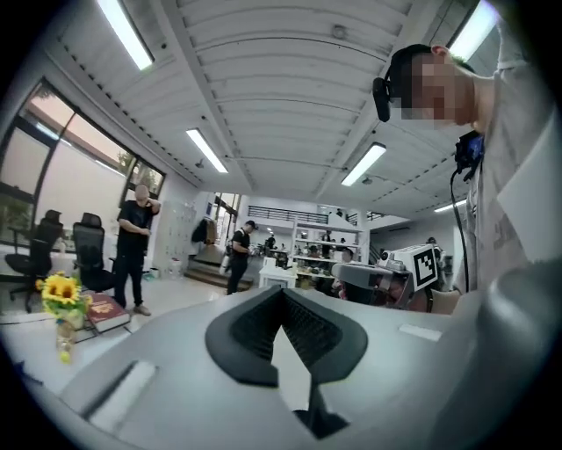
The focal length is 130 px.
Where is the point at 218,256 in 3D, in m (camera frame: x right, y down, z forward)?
(-1.982, 1.140, 4.026)

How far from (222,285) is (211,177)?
3.105 metres

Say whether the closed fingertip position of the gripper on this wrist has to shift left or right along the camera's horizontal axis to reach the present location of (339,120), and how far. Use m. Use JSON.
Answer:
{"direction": "right", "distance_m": 0.810}

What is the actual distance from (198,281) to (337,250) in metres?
3.566

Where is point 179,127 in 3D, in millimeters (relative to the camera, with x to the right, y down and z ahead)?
(-1761, -1655, 1726)

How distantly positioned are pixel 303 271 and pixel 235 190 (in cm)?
306.6

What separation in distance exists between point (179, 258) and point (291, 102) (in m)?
4.044

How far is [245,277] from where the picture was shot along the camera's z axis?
3451 millimetres

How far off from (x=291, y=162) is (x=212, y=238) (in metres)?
3.900

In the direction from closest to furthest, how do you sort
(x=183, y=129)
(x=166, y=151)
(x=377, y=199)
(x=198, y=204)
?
(x=183, y=129) < (x=166, y=151) < (x=377, y=199) < (x=198, y=204)

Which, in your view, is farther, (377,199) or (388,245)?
(388,245)

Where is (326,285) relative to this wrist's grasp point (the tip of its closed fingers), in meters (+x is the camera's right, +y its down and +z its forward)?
(0.993, 1.310, 2.468)

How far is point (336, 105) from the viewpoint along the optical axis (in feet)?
4.043

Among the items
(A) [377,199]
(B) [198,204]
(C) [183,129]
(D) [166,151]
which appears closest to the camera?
(C) [183,129]

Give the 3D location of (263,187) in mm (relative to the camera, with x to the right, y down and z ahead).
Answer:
(-469, -1034, 3988)

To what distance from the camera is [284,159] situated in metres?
2.559

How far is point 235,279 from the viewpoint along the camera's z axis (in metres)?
2.423

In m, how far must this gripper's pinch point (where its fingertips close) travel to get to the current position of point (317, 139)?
2.323

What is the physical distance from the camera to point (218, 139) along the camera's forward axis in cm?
208.2

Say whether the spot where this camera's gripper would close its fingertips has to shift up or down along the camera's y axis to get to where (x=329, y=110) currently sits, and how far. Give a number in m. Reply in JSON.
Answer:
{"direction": "up", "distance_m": 1.461}

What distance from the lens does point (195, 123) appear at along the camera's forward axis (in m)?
1.673

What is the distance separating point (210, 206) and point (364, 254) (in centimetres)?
547.1

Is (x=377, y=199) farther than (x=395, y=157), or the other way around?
(x=377, y=199)

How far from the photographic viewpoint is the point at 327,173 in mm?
2706

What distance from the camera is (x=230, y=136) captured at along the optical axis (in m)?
1.977

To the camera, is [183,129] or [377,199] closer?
[183,129]

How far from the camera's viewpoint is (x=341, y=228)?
3223mm
